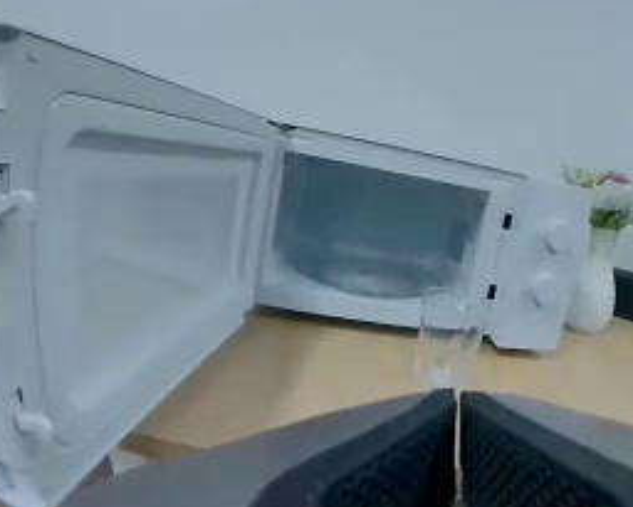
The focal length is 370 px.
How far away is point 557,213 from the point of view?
0.413 metres

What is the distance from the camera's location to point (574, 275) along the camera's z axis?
0.426 meters

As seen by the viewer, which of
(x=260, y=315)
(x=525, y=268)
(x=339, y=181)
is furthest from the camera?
(x=339, y=181)

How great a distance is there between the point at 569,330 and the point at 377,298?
1.249ft

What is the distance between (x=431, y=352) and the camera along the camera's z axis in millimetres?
393

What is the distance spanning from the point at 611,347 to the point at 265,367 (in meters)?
0.552

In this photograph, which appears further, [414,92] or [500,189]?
[414,92]

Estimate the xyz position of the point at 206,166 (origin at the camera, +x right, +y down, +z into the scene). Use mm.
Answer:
(-100, -75, 343)

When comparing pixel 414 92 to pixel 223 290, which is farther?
pixel 414 92

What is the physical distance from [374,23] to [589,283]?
1086mm

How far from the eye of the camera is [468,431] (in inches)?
3.79

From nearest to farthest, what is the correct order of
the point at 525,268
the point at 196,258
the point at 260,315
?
the point at 196,258 < the point at 525,268 < the point at 260,315

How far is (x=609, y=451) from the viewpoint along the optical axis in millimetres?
58

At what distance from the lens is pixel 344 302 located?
1.694 feet

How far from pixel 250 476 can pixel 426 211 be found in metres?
0.702

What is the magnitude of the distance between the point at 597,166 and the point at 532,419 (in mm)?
1513

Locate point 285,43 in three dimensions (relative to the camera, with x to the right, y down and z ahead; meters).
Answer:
(-0.139, -0.696, 1.188)

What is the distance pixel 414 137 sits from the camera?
1.204 meters

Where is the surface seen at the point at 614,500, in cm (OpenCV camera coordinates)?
(4.7, 4.7, 4.6)

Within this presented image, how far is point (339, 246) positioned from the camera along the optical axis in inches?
30.15

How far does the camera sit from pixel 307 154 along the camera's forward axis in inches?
18.77

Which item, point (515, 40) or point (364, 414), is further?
point (515, 40)

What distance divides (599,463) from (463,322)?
33.8 centimetres
